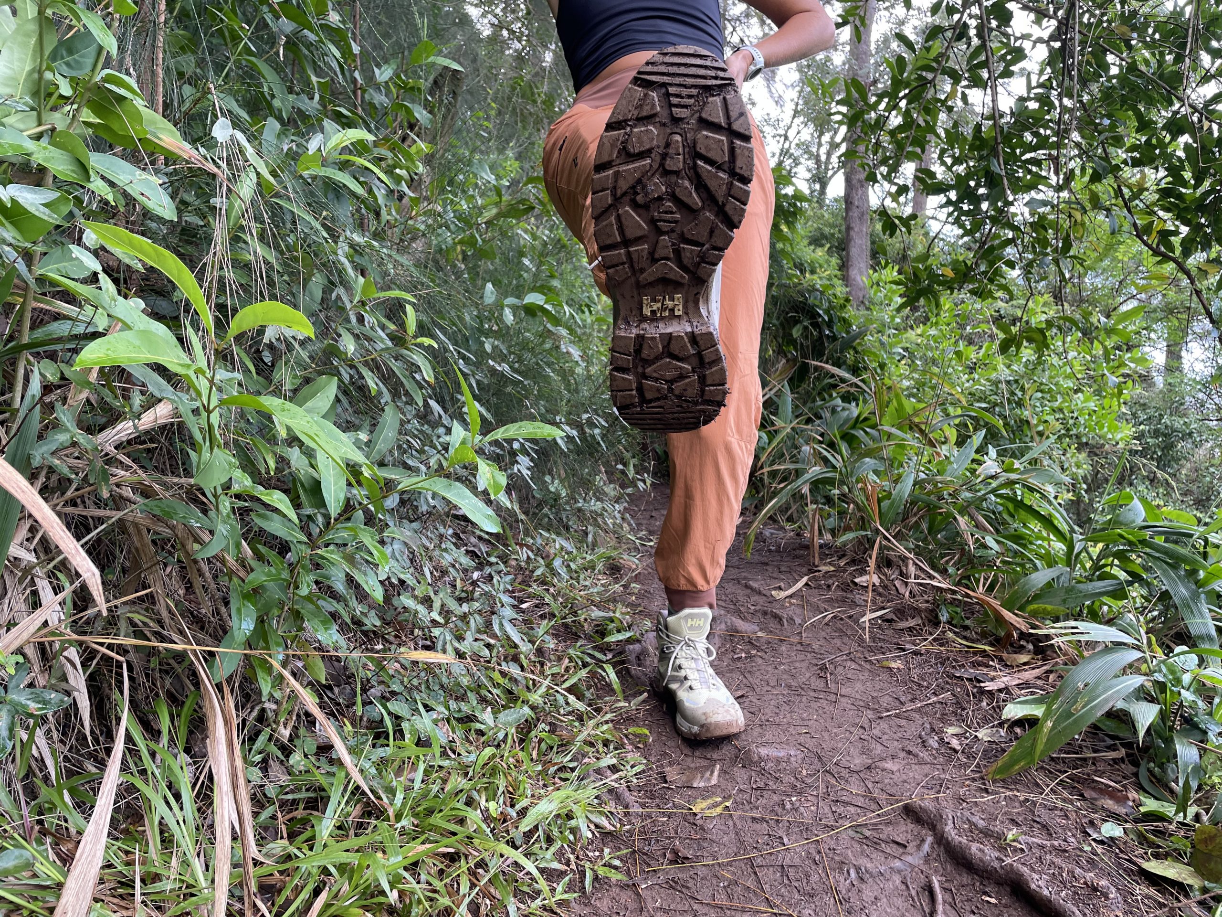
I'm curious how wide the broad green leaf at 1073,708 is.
~5.6 cm
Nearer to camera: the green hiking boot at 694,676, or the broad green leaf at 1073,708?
The broad green leaf
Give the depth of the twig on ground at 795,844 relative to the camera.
~100.9 cm
